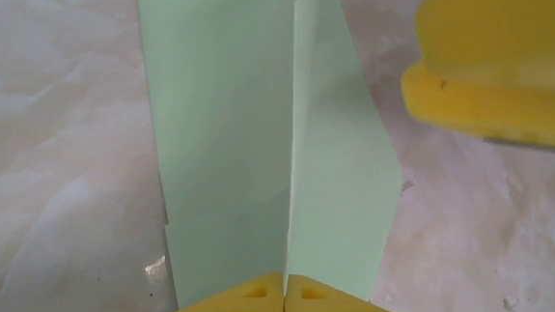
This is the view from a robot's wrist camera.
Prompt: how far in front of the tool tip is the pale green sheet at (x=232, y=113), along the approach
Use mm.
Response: 61

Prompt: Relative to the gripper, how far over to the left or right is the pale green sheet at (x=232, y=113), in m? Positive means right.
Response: -0.019

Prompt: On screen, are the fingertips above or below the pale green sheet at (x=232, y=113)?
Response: below

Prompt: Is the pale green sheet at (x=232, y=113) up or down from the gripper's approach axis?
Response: up

